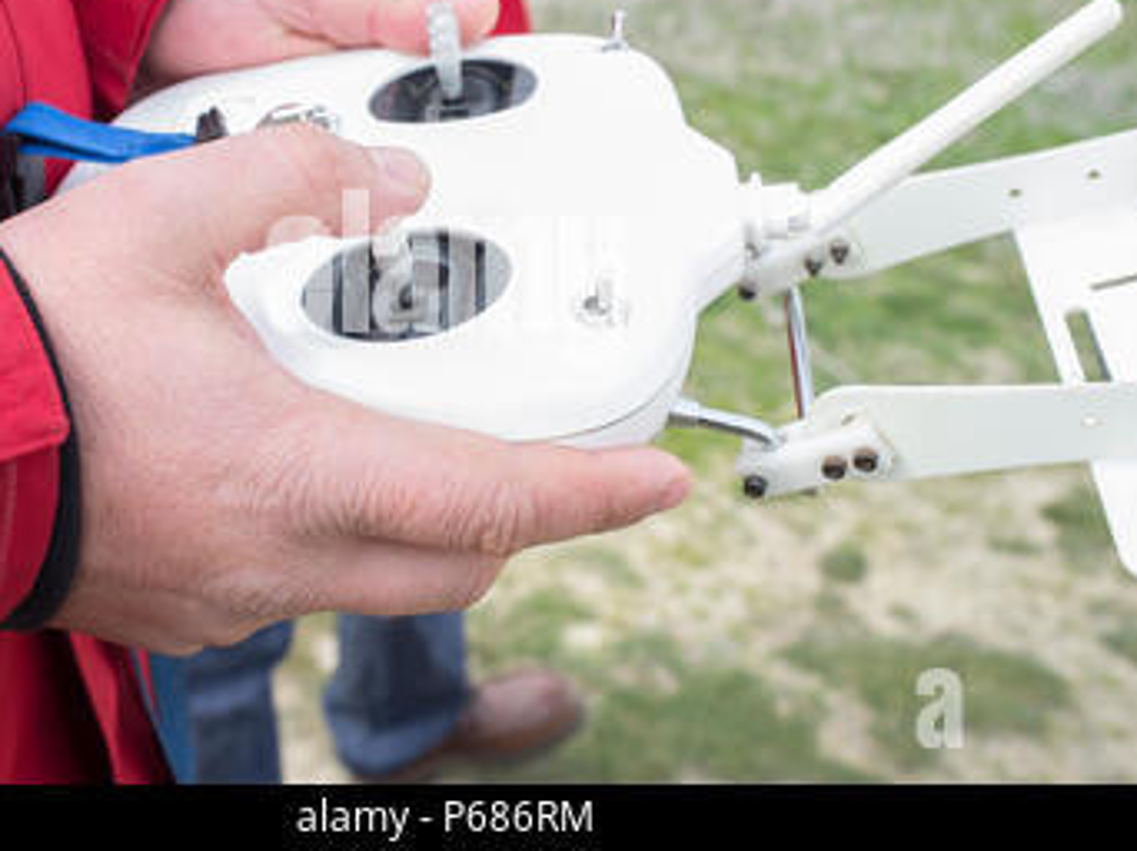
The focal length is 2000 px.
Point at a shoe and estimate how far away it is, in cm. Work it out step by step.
Location: (500, 726)
Edge pixels: (364, 779), (576, 693)
Size in the image = √((576 − 364)² + (779 − 693)²) = 229 px
Actual size ≈ 20.0 cm
Distance from the camera = focal length × actual size ÷ size in the image = 2000 × 20.0 ÷ 229 = 174.7 cm
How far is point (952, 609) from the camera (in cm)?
175.1
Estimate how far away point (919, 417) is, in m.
0.877
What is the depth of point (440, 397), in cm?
81.2
